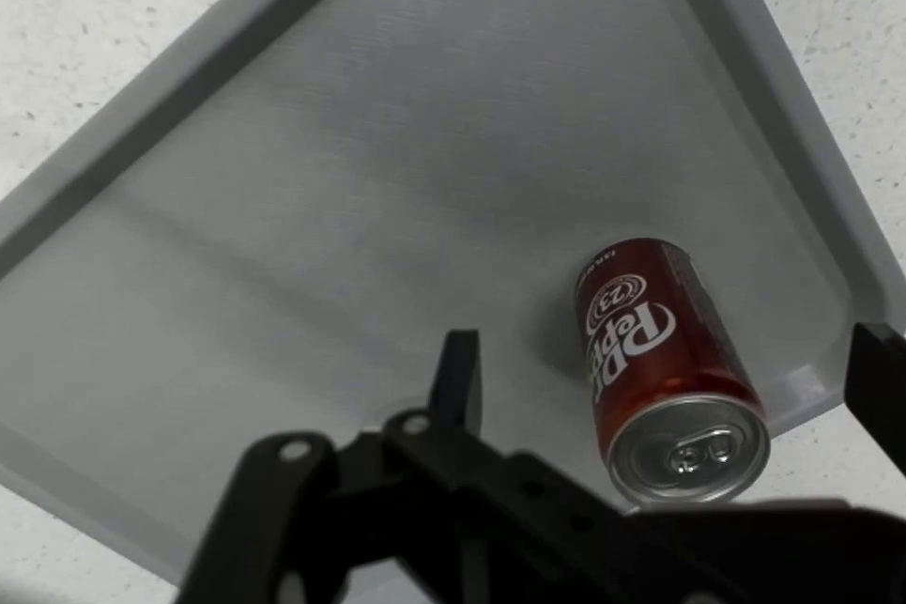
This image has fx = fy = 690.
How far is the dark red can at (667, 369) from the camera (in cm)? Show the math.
Actual size ≈ 5.3 cm
Endpoints: (590, 383), (738, 358)
Size in the image = √((738 - 590)² + (383 - 358)²) = 150 px
Distance = focal length × actual size / size in the image = 690 × 5.3 / 150 = 24.4 cm
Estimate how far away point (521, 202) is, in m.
0.29
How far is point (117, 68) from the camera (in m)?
0.26
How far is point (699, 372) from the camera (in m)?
0.23
